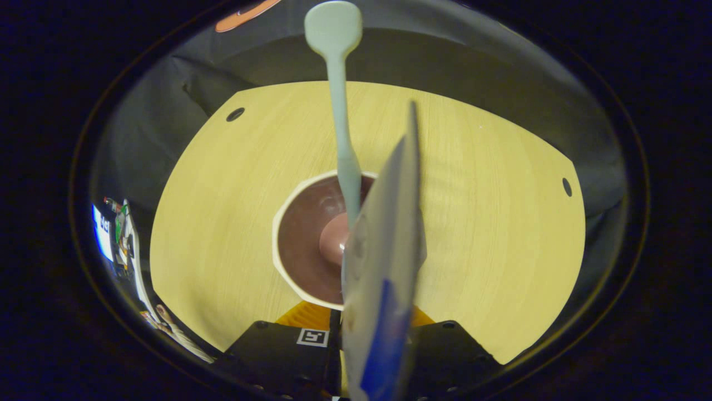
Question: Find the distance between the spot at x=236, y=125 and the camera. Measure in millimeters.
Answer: about 240 mm

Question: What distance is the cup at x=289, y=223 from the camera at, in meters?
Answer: about 0.096 m

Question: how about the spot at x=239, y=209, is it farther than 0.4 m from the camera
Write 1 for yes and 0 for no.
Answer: 0

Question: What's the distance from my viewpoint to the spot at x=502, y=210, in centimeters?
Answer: about 16.6 cm

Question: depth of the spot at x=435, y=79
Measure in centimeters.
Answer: about 23.2 cm

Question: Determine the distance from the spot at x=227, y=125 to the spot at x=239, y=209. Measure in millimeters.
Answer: about 220 mm

